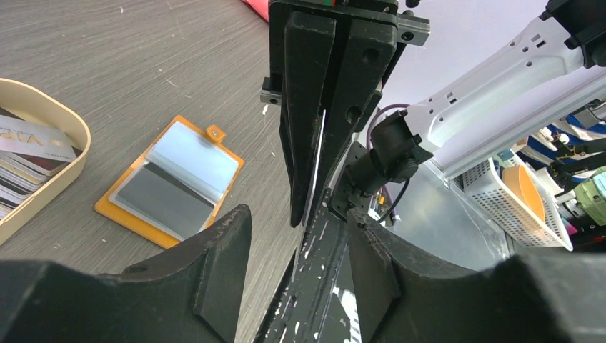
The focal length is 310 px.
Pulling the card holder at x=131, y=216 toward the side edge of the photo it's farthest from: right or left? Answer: Right
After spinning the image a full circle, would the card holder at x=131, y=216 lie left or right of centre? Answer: Left
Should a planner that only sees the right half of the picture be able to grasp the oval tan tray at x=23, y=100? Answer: No
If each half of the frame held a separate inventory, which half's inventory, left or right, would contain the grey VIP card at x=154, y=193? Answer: Left
